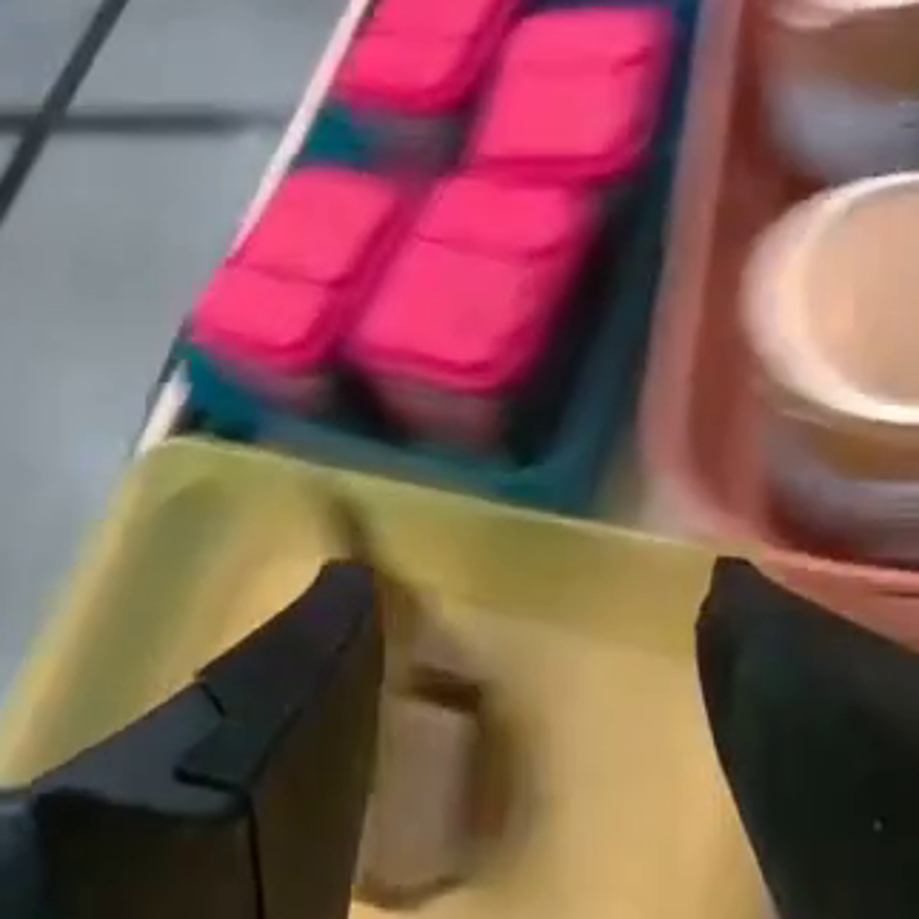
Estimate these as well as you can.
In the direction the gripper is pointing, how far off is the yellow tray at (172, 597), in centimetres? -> 16
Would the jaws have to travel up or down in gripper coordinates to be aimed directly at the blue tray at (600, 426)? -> down
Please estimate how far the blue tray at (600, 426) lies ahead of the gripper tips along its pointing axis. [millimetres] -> 136
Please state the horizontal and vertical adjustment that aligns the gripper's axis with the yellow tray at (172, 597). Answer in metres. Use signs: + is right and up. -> -0.10, -0.09
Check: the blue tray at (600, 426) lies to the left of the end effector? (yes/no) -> No
